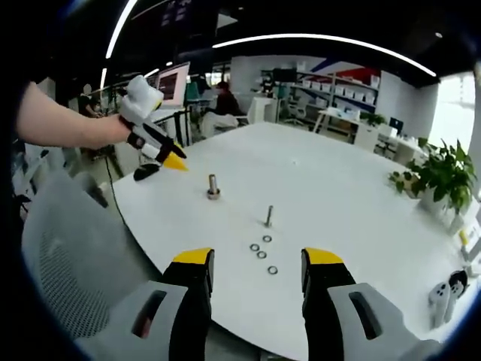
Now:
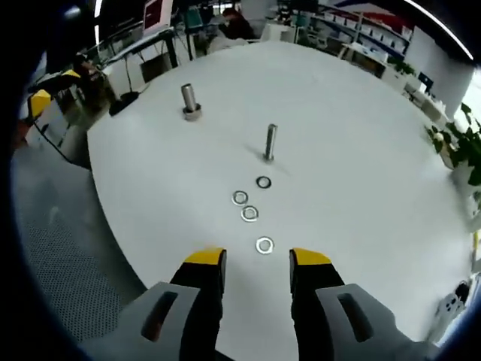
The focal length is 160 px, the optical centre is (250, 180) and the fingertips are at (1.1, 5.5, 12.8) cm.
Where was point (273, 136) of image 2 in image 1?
[271, 212]
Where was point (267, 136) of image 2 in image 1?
[268, 213]
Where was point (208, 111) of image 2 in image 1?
[225, 192]
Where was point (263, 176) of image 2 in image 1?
[267, 235]
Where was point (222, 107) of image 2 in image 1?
[233, 191]
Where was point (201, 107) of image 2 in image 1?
[220, 191]
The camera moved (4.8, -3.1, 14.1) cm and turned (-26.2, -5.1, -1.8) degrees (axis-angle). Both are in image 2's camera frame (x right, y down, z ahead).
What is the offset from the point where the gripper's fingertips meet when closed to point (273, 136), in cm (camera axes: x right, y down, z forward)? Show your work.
Match in image 1: (271, 212)
Lens distortion: too large to triangulate
Estimated depth ≈ 17.7 cm
Right of the camera = (x - centre x) · depth / focal length = (273 - 250) · 17.7 / 160 = 2.5 cm
Down from the camera = (y - centre y) · depth / focal length = (136 - 180) · 17.7 / 160 = -4.9 cm
Offset = (right, down, depth) - fingertips = (2.5, -4.9, 17.7) - (1.1, 5.5, 12.8) = (1.4, -10.4, 4.9) cm
Between the fingers? no
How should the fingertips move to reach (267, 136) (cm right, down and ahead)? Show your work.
Match in image 1: (268, 213)
Lens distortion: small
Corrected for the turn = (268, 213) rotated by (26.2, 5.1, 1.8) degrees = (283, 139)
Parallax in x = 283 - 267 = 16 px
Pixels from centre = 283 - 250 = 33 px
Depth = (focal length · move right - pixels from centre · move ahead) / parallax = (160 · 4.8 - 33 · 14.1) / 16 = (768 - 465.3) / 16 = 302.7 / 16 = 18.9 cm
Right of the camera ≈ 2.1 cm
Down from the camera ≈ -5.4 cm
Offset = (right, down, depth) - fingertips = (2.1, -5.4, 18.9) - (1.1, 5.5, 12.8) = (1.0, -10.9, 6.1) cm
Between the fingers? no
